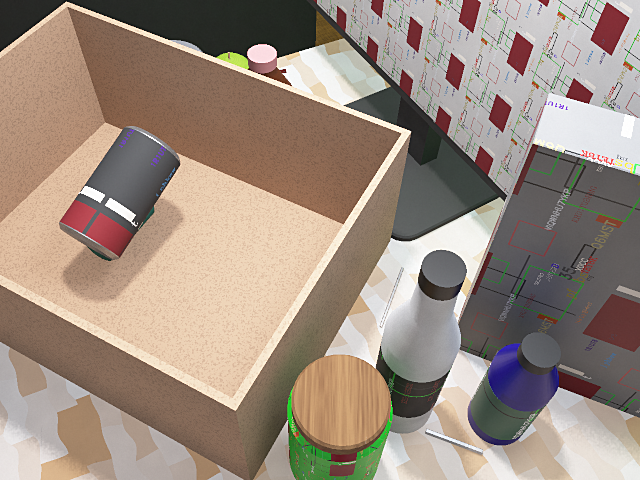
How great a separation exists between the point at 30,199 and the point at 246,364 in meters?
0.331

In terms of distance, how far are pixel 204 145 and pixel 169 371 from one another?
0.368m

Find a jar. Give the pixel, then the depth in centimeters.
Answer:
(338,420), 46.7 centimeters

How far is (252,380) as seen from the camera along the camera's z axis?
44.4 centimetres

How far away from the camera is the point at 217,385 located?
618mm

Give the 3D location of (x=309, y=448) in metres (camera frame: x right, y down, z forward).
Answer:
(-0.008, 0.152, 0.473)

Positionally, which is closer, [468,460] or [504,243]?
[504,243]

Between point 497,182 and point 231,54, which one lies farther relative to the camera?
point 231,54

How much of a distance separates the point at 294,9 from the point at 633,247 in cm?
86.3

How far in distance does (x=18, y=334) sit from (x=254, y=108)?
309mm

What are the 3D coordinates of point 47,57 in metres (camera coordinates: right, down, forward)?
(-0.290, -0.194, 0.691)

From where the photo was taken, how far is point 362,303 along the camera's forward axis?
0.679m

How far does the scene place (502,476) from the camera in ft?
1.897

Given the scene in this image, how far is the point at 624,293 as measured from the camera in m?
0.492

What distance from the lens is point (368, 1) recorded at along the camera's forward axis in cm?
71.4

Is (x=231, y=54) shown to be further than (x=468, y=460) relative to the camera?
Yes

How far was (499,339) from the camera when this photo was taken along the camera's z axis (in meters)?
0.607

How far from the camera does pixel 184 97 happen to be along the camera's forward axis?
705mm
